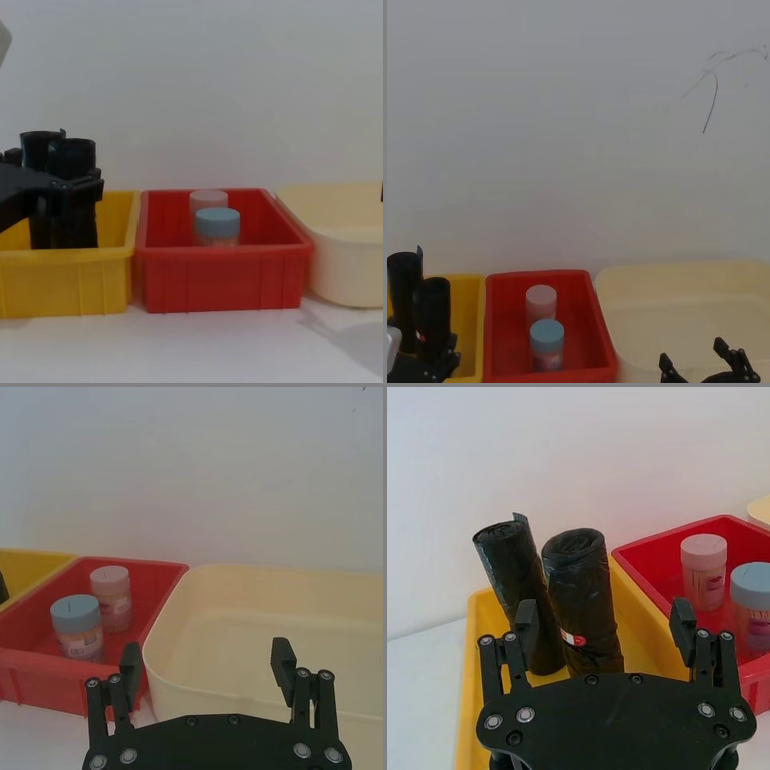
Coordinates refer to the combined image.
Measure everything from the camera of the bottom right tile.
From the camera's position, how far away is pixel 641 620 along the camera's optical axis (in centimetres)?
30.9

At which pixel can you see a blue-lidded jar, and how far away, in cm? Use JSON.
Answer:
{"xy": [760, 598], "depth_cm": 25.2}

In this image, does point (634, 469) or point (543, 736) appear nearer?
point (543, 736)

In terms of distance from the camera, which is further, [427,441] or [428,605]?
[428,605]

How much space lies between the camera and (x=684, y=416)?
42.5 centimetres

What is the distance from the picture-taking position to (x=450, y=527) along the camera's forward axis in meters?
0.43

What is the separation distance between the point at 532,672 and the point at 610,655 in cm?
12.0

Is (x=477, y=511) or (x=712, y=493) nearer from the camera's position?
(x=477, y=511)

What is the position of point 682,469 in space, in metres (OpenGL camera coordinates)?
(0.153, 0.161, -0.457)

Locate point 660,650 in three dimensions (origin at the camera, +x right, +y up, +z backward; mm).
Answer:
(75, -66, -283)

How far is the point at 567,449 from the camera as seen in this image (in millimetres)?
413

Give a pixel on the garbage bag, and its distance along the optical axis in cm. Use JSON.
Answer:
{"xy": [583, 603], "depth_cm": 21.6}

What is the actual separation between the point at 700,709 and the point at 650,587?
8.60 inches

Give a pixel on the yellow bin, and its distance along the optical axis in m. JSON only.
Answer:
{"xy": [633, 626], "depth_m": 0.347}

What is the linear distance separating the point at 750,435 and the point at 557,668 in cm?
43.8

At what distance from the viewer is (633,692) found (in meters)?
0.11

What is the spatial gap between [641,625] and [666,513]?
0.24m

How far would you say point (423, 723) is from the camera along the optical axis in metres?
0.33

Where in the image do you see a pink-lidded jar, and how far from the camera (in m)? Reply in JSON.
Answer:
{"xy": [703, 569], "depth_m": 0.332}

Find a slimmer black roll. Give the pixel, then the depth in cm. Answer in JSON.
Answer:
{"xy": [514, 587], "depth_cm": 27.5}

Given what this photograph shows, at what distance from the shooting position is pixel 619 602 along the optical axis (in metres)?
0.38

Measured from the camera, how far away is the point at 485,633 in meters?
0.36
